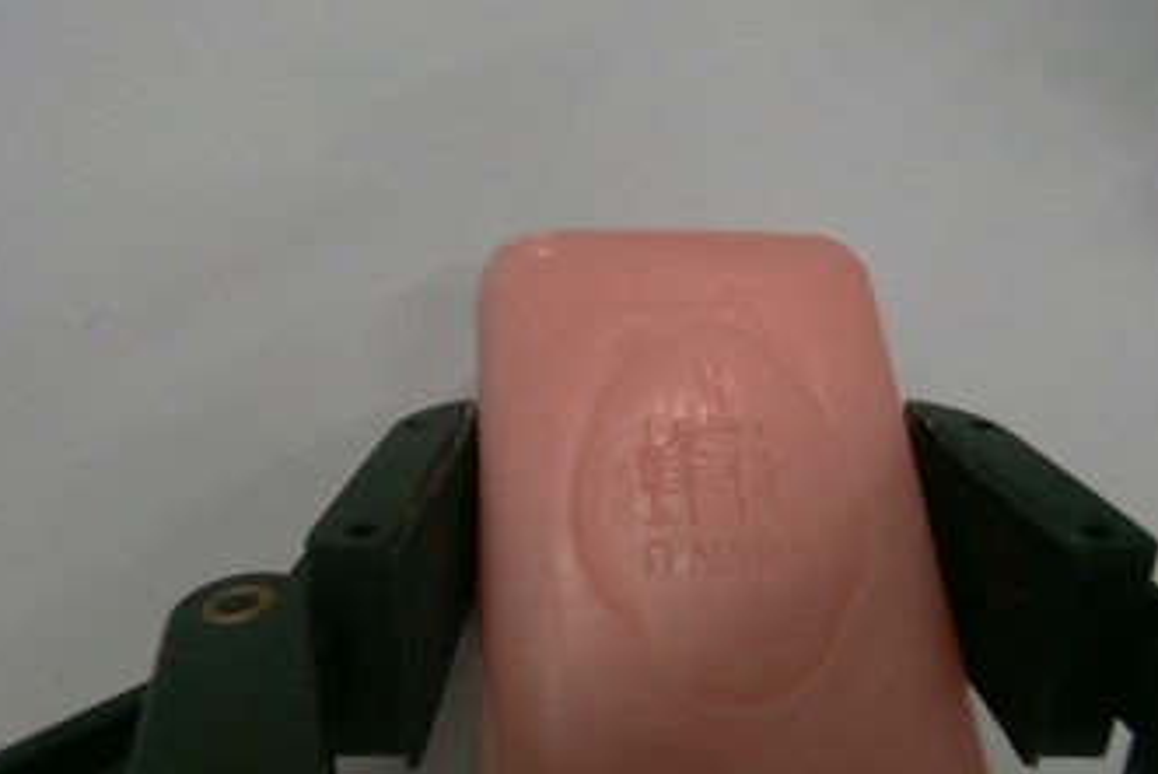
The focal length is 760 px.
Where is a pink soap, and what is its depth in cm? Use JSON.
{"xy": [725, 674], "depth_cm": 7.0}
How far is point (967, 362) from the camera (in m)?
0.13
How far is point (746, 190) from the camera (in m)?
0.14
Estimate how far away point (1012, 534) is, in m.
0.07
